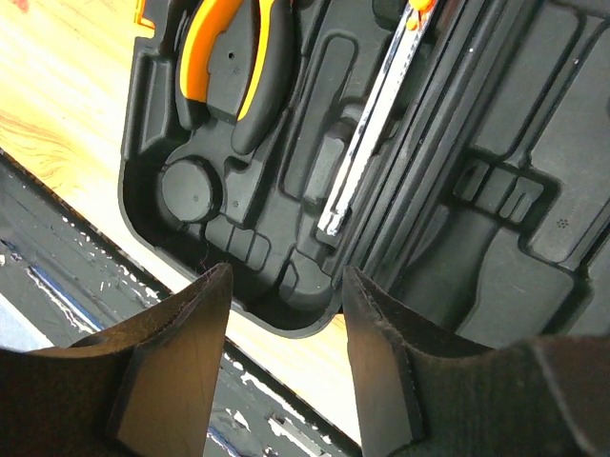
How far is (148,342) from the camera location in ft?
0.24

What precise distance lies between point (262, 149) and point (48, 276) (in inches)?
9.60

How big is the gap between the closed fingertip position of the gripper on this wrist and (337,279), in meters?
0.03

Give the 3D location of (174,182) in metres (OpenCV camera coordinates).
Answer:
(-0.072, -0.025, 0.209)

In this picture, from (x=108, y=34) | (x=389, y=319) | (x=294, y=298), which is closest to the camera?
(x=389, y=319)

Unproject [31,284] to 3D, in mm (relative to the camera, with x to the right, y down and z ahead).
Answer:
(-232, 50, 315)

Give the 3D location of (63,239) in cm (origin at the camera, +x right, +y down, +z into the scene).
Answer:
(-19.0, 1.1, 29.2)

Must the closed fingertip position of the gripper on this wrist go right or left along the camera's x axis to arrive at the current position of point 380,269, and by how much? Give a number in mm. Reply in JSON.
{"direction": "right", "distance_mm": 40}

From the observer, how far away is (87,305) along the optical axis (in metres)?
0.29

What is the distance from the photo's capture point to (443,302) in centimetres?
16.0

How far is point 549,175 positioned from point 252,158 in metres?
0.13

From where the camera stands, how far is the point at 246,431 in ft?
0.82

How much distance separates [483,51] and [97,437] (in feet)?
0.49

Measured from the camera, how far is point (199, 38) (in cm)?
17.6

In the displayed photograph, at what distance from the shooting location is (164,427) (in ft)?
0.26

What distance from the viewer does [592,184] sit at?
0.410ft

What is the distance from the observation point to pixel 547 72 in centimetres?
12.4

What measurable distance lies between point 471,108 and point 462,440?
11.6 cm

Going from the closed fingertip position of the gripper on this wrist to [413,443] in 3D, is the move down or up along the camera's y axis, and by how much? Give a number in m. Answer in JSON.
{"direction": "down", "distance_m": 0.020}

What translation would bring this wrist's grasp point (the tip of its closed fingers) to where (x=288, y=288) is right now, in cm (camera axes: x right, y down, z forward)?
(-0.1, 1.5, 5.6)

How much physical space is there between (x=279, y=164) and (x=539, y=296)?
0.13 meters

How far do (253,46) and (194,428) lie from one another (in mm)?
156

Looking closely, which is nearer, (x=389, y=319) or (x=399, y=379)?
(x=399, y=379)

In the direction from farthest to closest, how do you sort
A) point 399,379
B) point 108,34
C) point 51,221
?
point 51,221
point 108,34
point 399,379

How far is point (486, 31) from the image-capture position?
124 mm

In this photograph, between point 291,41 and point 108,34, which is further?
point 108,34

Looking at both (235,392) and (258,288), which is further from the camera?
(235,392)
